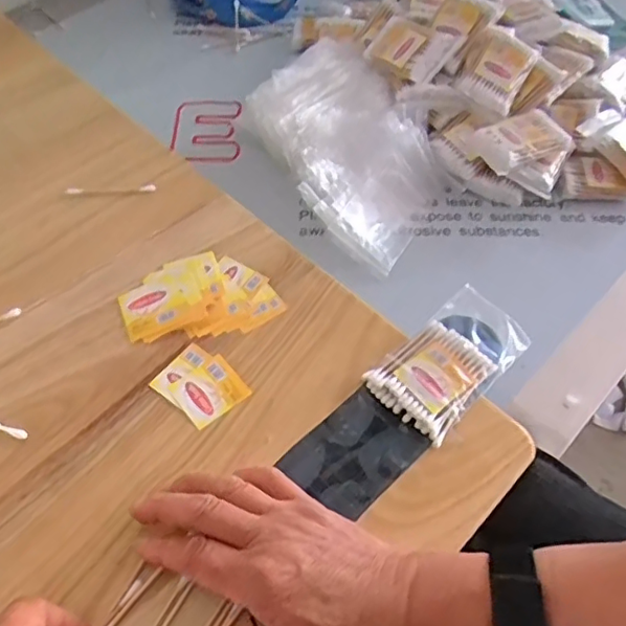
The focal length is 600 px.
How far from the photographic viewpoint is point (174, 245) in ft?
1.559

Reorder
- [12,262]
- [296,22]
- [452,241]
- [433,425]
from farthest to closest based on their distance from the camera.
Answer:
1. [296,22]
2. [452,241]
3. [12,262]
4. [433,425]

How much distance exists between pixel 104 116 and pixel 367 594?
47.0 centimetres

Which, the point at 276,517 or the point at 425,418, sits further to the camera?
the point at 425,418

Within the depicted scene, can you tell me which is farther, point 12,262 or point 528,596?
point 12,262

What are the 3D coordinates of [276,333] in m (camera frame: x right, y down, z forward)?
(-0.026, 0.015, 0.435)

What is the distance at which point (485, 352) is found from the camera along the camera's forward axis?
0.427 meters

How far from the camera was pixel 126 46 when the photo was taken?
73.9 centimetres

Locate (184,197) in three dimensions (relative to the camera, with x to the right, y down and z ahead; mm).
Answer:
(-107, -96, 500)

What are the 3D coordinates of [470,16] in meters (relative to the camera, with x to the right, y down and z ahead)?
(0.152, -0.287, 0.580)

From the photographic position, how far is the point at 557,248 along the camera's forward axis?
0.574 meters

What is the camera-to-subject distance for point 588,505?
0.384 meters

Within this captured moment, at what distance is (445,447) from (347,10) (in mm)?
538

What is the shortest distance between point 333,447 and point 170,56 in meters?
0.570

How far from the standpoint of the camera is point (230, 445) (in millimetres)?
382

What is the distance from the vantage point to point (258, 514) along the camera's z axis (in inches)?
12.87

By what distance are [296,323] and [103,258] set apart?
160mm

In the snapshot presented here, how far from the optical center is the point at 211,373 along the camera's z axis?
414mm

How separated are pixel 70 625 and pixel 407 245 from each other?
1.305ft

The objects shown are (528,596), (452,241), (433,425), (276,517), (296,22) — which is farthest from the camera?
(296,22)

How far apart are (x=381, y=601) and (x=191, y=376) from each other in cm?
19.3

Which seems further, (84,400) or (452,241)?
(452,241)

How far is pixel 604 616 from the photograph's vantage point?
263mm
